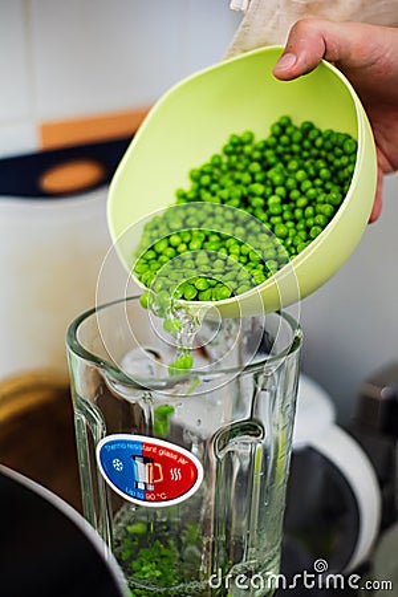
depth from camera for the green plastic bowl at <208, 132>
(Unit: millimetres) No need to be exact. Spell it out.
Answer: Seven hundred twenty millimetres.
depth from camera for the pile of peas in bowl at <258, 203>
(Unit: millimetres) No need to be exact. Spell it out.
Answer: Six hundred eighty-eight millimetres.
depth from camera for the point at <147, 4>
(Unit: millimetres) No need to be exact. Spell it out.
Answer: Nine hundred thirty-seven millimetres.
depth from camera for the point at <252, 116>
(Unit: millimetres) No need to be exact. Spell it out.
Answer: Seven hundred twenty-one millimetres.
depth from camera for the point at <230, 495>
(Unit: millimetres) No need to be exact. Spell it out.
Answer: Six hundred sixty-three millimetres.
depth from camera for the point at <265, 167>
(Unit: millimetres) No need to be exact. Spell it out.
Answer: Seven hundred fourteen millimetres.
How far is the green plastic bowl at <208, 132> located from the pile of peas in bowl at <258, 203> in millimetres? No need to be exact. Spell it out.
Answer: Sixty-one millimetres.
